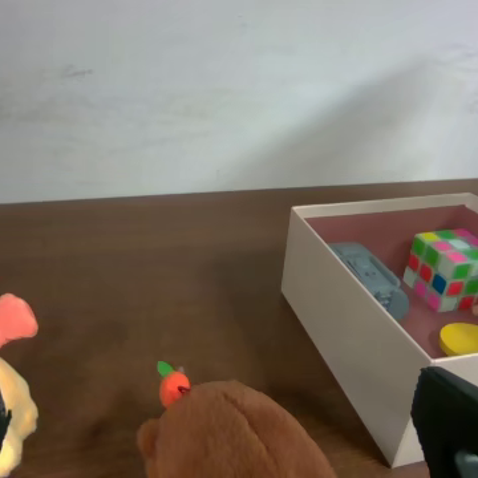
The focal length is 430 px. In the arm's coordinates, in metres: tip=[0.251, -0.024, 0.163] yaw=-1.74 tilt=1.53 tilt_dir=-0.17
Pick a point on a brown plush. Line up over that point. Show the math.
Brown plush: pixel (226, 436)
Spot straight below the gripper: below the picture
Gap right in the picture ≈ 0.009 m
Gap up in the picture ≈ 0.056 m
Picture right, in the arm's axes = (cos(yaw), sin(yaw)) = (cos(-1.74), sin(-1.74)) = (-0.168, -0.986)
Picture up, in the arm's axes = (-sin(yaw), cos(yaw)) = (0.986, -0.168)
Move = gap right × picture right + gap up × picture up = 0.009 × (-0.168, -0.986) + 0.056 × (0.986, -0.168) = (0.054, -0.018) m
Target = tip + move = (0.251, -0.024) + (0.054, -0.018) = (0.305, -0.042) m
Length of the move = √(0.054² + (-0.018)²) = 0.057 m
Lined up before the move (within 0.02 m)? 0.057 ≥ 0.02, so no
